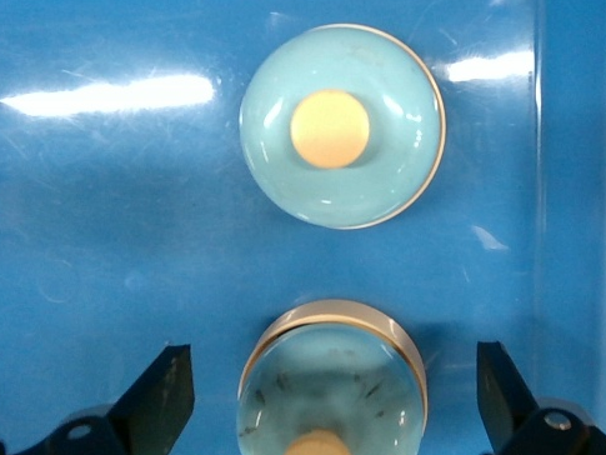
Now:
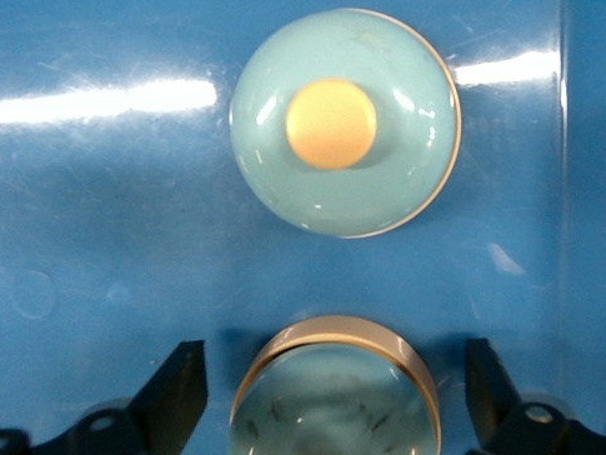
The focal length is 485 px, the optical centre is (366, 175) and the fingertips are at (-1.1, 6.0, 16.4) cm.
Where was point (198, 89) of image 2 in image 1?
[208, 94]
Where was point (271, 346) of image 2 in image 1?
[276, 326]
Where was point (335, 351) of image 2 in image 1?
[333, 330]
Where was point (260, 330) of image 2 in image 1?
[265, 312]
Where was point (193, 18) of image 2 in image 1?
[203, 30]
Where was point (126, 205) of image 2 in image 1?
[143, 200]
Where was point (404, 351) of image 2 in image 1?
[395, 331]
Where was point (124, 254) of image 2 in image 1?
[141, 244]
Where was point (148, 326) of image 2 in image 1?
[163, 310]
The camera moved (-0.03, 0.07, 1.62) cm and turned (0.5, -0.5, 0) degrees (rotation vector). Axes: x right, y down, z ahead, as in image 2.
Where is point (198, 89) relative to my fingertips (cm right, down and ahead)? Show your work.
Match in image 1: (208, 94)
Lens distortion: small
Corrected for the turn = (208, 94) rotated by (-0.5, 0.5, 0) degrees = (213, 99)
Parallax in x = 213 - 198 = 15 px
Pixels from centre = 213 - 366 = -153 px
Depth = (focal length * move right - pixels from centre * move ahead) / parallax = (485 * (-0.03) - (-153) * 1.62) / 15 = (-14.55 - (-247.86)) / 15 = 233.31 / 15 = 15.6 cm
Right of the camera = (x - centre x) * depth / focal length = (198 - 366) * 15.6 / 485 = -5.4 cm
Down from the camera = (y - centre y) * depth / focal length = (89 - 175) * 15.6 / 485 = -2.8 cm
Offset = (right, down, depth) - fingertips = (-5.4, -2.8, 15.6) - (-1.1, 6.0, 16.4) = (-4.3, -8.8, -0.8) cm
Between the fingers? no
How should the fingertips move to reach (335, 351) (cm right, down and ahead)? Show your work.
Match in image 1: (333, 330)
Lens distortion: small
Corrected for the turn = (333, 330) rotated by (-0.5, 0.5, 0) degrees = (337, 335)
Parallax in y = 335 - 351 = -16 px
Pixels from centre = 335 - 175 = 160 px
Depth = (focal length * move down - pixels from centre * move ahead) / parallax = (485 * 0.07 - 160 * 1.62) / (-16) = (33.95 - 259.2) / (-16) = -225.25 / (-16) = 14.1 cm
Right of the camera = (x - centre x) * depth / focal length = (335 - 366) * 14.1 / 485 = -0.9 cm
Down from the camera = (y - centre y) * depth / focal length = (351 - 175) * 14.1 / 485 = 5.1 cm
Offset = (right, down, depth) - fingertips = (-0.9, 5.1, 14.1) - (-1.1, 6.0, 16.4) = (0.2, -0.9, -2.3) cm
Between the fingers? maybe
